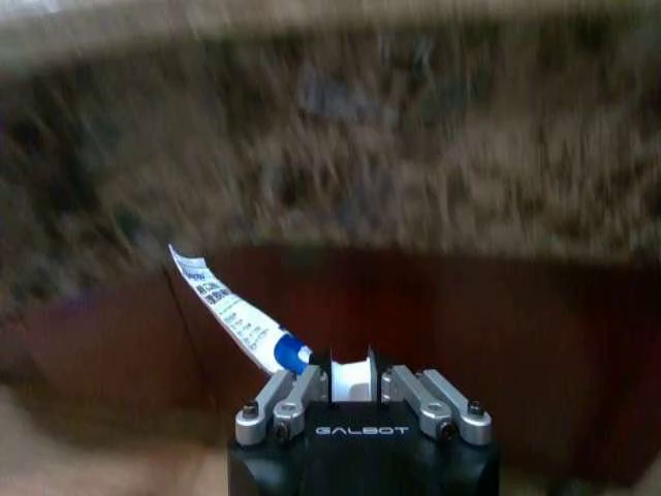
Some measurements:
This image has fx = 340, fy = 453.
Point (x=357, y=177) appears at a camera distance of 326 mm.
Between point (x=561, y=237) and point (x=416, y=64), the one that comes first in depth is point (x=416, y=64).
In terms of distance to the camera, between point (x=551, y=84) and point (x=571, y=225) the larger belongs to point (x=571, y=225).
